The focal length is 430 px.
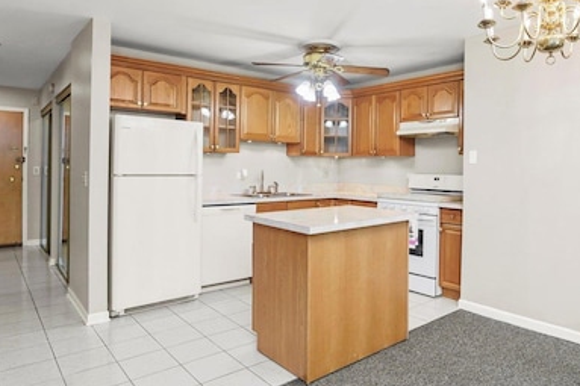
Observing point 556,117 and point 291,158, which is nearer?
point 556,117

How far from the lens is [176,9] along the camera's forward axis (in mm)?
3232

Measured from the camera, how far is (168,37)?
3.95 metres

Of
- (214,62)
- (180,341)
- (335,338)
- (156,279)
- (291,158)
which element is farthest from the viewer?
(291,158)

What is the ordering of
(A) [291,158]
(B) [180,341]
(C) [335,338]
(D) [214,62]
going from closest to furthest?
1. (C) [335,338]
2. (B) [180,341]
3. (D) [214,62]
4. (A) [291,158]

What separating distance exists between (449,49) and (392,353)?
2.85m

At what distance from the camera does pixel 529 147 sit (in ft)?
10.4

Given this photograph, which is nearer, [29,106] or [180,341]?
[180,341]

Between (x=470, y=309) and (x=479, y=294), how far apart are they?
165 millimetres

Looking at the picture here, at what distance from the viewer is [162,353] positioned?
10.1 feet

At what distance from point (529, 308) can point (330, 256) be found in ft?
6.03

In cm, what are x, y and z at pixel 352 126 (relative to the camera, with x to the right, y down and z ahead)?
(82, -87, 539)

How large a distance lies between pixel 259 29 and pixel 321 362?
2.63m

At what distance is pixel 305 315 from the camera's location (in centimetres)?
257

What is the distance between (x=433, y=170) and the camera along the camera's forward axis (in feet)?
16.0

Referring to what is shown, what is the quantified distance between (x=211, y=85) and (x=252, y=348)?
285cm

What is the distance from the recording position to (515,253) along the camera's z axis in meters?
3.32

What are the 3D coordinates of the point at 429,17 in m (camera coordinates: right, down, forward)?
(1.09, -1.37, 3.13)

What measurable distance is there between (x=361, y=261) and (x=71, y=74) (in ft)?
10.9

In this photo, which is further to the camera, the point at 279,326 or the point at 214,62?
the point at 214,62

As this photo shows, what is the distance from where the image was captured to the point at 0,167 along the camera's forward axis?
6724 mm

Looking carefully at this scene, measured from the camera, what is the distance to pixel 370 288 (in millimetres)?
2866

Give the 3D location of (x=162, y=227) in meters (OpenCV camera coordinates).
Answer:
(-1.10, 0.29, 3.94)
